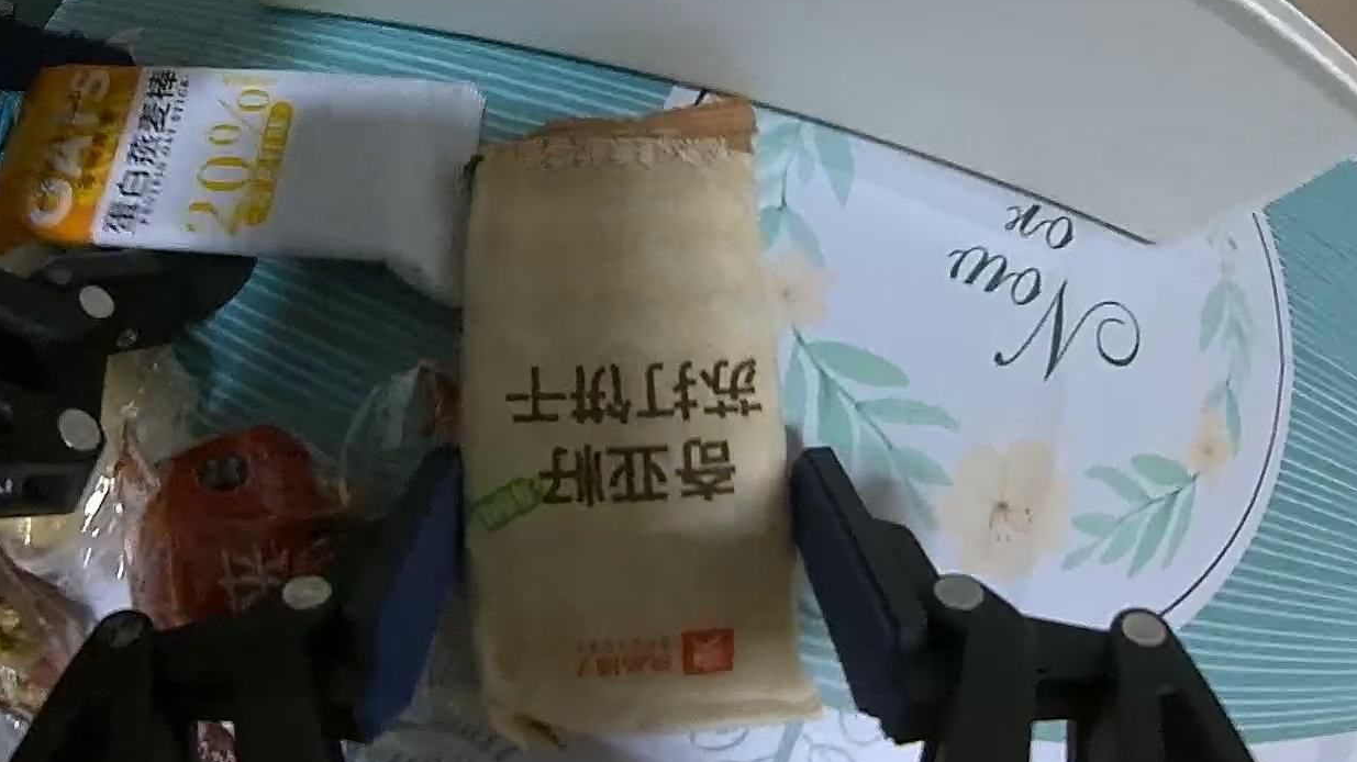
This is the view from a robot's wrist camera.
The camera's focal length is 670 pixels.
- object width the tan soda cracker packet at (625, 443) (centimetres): 6
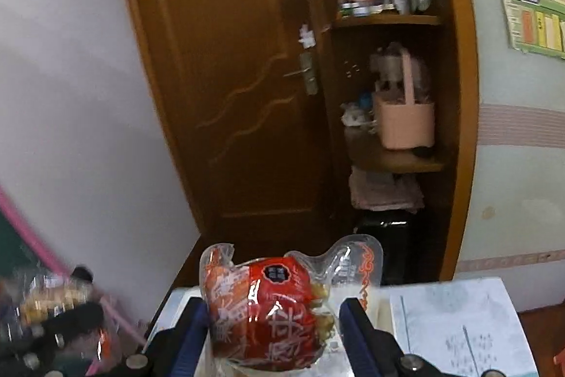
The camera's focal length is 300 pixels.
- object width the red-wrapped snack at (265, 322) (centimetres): 5
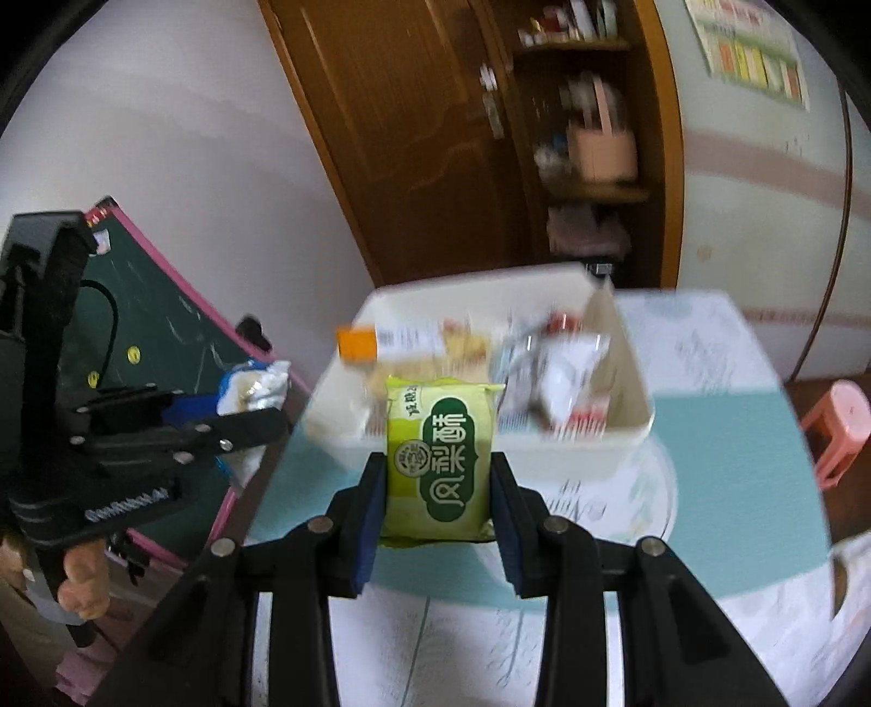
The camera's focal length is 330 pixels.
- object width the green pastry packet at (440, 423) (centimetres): 4
